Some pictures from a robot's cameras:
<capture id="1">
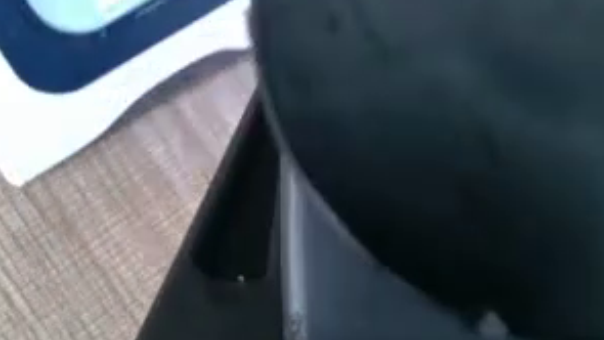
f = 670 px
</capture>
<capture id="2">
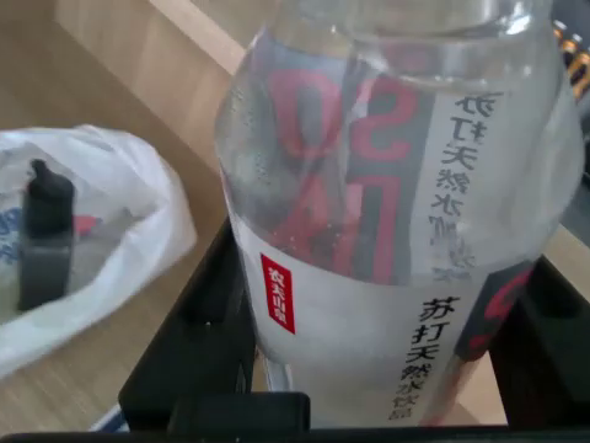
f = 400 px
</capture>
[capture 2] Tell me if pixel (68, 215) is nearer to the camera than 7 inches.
no

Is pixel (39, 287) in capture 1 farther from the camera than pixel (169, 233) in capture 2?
no

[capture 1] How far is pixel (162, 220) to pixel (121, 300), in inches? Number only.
1.1

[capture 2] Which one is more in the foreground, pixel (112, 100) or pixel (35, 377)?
pixel (35, 377)

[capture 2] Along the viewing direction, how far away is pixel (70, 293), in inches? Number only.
15.8

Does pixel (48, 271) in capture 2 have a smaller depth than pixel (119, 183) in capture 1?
no

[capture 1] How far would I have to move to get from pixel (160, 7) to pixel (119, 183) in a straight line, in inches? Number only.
2.9

